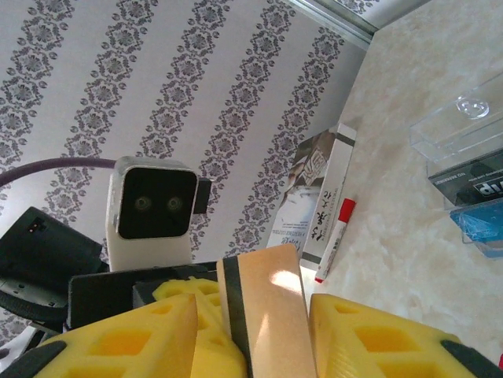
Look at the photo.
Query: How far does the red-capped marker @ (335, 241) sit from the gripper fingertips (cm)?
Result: Approximately 43.1 cm
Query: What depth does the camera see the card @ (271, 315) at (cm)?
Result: Approximately 9.2 cm
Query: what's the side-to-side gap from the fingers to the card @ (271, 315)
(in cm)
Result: 0.5 cm right
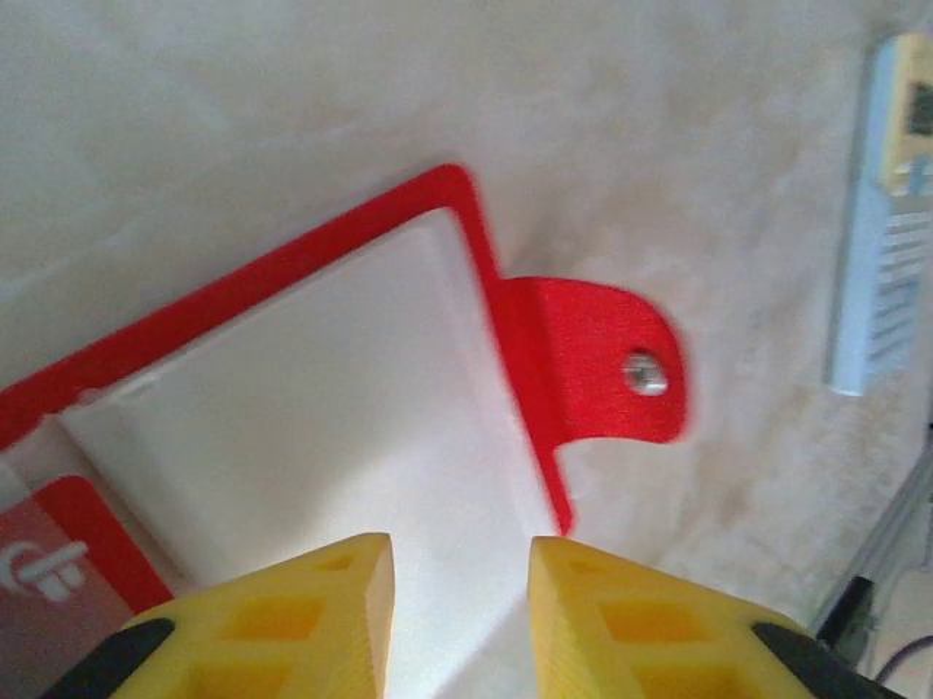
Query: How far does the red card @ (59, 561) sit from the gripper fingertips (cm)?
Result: Approximately 5.8 cm
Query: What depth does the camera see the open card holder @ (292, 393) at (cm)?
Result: Approximately 10.1 cm
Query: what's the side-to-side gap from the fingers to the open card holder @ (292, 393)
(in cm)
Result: 3.0 cm left
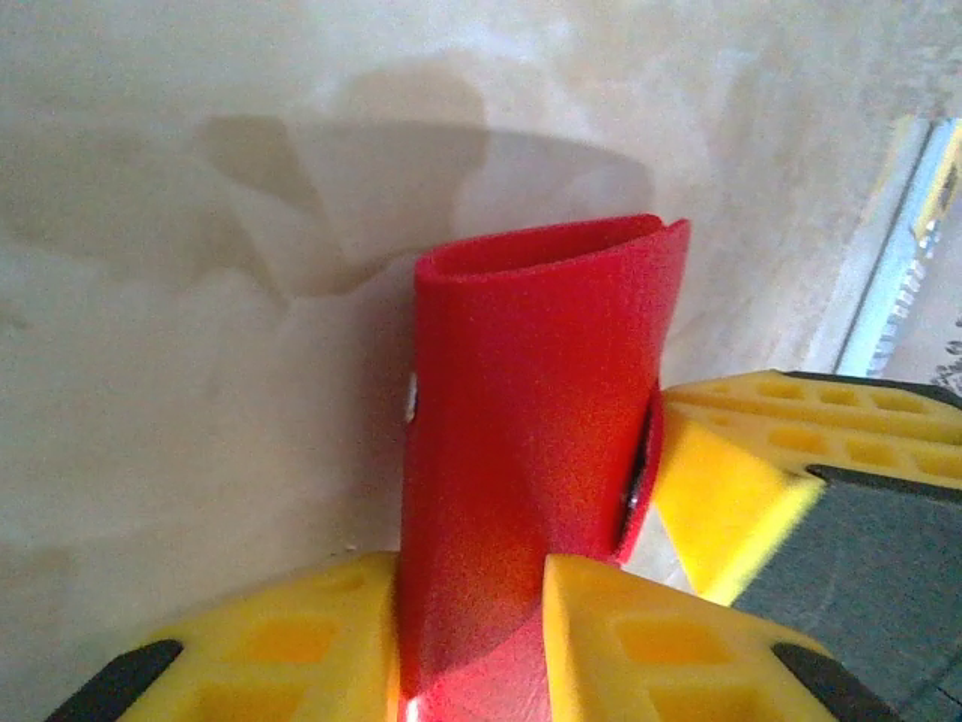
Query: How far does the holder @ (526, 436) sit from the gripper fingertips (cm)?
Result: Approximately 3.0 cm
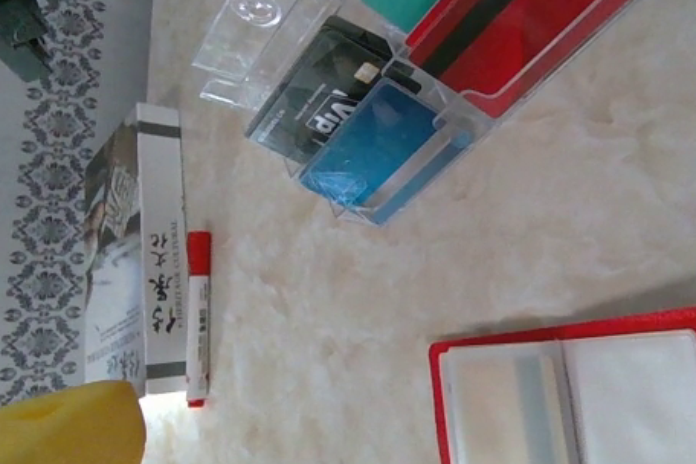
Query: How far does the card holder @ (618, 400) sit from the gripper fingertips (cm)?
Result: Approximately 15.3 cm
